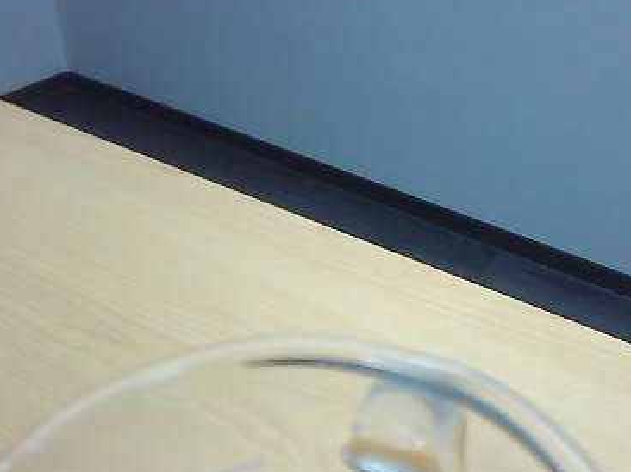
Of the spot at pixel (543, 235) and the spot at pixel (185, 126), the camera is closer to the spot at pixel (543, 235).
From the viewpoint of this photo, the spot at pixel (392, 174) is 1.94 m away.
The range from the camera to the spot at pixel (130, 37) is 2.20 m.
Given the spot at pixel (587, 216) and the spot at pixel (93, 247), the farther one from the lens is the spot at pixel (587, 216).
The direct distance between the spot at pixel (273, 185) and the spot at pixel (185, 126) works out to 0.36 m.
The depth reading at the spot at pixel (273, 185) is 2.17 m.
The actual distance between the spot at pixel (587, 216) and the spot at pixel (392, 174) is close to 0.49 m.
